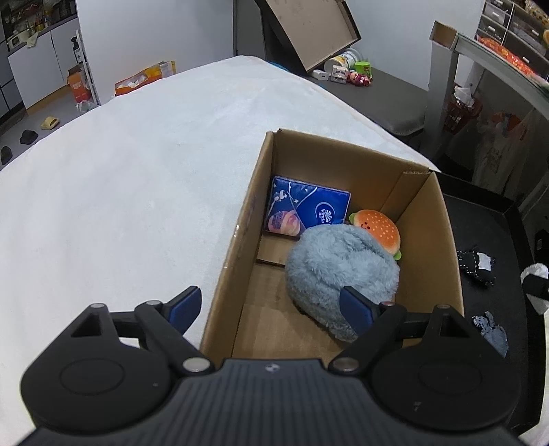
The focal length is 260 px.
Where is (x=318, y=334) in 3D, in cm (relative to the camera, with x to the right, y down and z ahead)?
(3.8, 8.6, 19.2)

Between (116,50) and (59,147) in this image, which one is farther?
(116,50)

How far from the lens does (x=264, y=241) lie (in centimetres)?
24.2

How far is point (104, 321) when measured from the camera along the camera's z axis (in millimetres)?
74

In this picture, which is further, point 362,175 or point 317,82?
point 317,82

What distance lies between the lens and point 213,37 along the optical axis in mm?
1182

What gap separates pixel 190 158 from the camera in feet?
1.07

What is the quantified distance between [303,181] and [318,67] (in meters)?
0.56

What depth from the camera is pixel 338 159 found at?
207 millimetres

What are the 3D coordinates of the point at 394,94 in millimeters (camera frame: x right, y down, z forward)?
(340, -369, 574)

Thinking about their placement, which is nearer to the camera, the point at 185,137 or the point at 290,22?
the point at 185,137

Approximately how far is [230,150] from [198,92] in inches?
8.66

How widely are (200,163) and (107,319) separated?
27.3cm

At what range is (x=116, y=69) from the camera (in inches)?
38.59

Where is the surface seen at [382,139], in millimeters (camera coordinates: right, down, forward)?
(176, -142, 363)

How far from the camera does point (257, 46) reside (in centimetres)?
118.9

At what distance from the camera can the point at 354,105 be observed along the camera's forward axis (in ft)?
1.62

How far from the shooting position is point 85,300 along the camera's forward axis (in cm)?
20.3

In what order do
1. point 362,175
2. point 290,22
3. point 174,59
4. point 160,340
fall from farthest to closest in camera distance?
point 174,59, point 290,22, point 362,175, point 160,340

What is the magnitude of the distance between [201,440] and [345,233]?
171mm

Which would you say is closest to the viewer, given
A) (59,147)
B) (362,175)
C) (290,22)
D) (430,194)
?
(430,194)

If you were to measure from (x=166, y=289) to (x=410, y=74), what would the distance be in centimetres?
91.7

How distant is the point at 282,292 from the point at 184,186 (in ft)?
0.58
